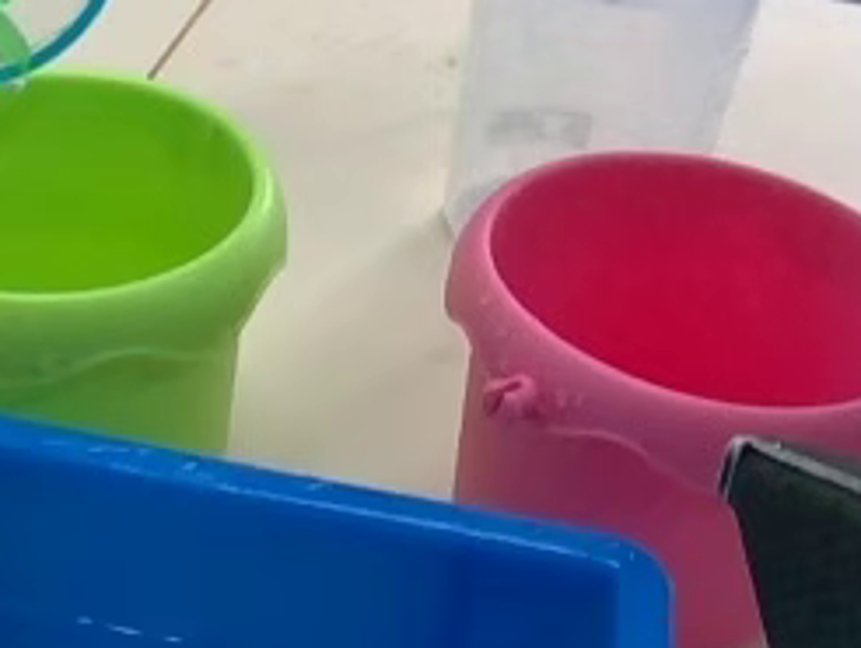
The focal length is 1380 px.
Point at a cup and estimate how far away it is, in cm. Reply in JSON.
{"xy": [617, 5], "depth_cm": 41.2}
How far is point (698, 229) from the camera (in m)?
0.360
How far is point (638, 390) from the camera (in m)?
0.274
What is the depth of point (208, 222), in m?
0.353
